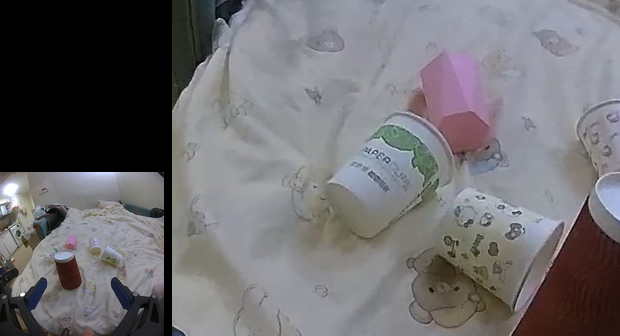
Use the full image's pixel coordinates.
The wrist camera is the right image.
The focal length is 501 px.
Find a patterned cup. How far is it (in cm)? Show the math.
Pixel: (501, 245)
Edge pixels: (468, 277), (515, 207)
Span in pixels = sqrt((515 - 468)^2 + (277 - 207)^2) = 84 px
Actual span ≈ 5.6 cm
Distance = focal length * actual span / span in pixels = 501 * 5.6 / 84 = 33.4 cm
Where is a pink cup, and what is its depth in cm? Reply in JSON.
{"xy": [456, 95], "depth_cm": 46.4}
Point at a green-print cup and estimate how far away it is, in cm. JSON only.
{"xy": [391, 176], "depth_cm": 36.2}
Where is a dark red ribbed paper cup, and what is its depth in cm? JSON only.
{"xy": [594, 310], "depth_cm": 23.1}
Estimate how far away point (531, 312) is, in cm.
27.1
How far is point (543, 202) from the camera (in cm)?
42.5
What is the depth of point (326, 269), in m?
0.353
